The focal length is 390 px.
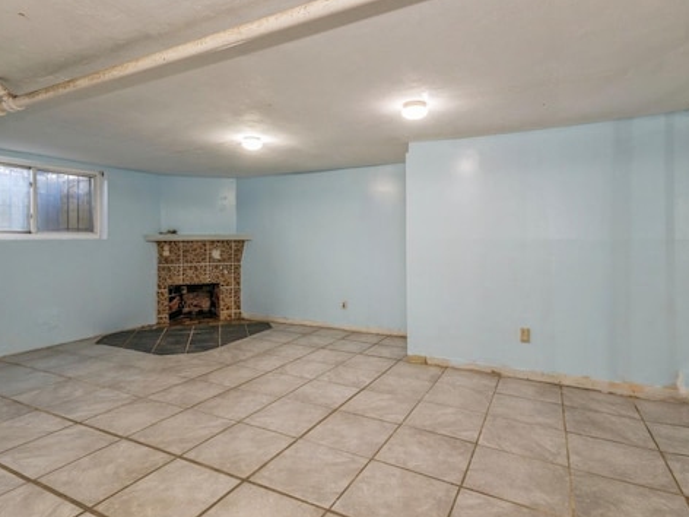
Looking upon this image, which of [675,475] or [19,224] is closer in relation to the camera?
[675,475]

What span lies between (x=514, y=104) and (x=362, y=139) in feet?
4.70

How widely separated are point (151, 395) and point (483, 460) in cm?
248

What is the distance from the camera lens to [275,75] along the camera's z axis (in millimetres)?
2253

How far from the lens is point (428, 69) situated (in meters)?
2.21

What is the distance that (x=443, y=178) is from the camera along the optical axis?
383cm

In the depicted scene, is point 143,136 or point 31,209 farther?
point 31,209

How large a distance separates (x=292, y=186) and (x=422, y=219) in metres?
2.49

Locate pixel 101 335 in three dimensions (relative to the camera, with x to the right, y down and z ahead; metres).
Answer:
(-3.17, 0.99, 4.96)

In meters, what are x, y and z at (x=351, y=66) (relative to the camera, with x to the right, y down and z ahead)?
(0.03, -1.09, 2.16)

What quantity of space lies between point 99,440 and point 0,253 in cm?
296

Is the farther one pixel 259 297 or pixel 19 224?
pixel 259 297

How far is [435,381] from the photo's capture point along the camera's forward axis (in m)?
3.48

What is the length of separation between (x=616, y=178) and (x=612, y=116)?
0.51 metres

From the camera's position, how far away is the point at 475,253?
3724 millimetres

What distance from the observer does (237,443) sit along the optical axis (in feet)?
7.76

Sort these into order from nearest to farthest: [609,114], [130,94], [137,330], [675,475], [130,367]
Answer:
[675,475] < [130,94] < [609,114] < [130,367] < [137,330]

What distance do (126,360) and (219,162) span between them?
2523 millimetres

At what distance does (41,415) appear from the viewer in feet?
8.85

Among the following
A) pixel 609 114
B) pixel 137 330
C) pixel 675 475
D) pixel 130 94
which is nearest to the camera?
pixel 675 475

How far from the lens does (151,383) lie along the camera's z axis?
3332 millimetres

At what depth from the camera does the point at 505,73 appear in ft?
7.52

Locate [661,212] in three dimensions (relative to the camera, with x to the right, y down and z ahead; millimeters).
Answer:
(2506, -370, 3132)
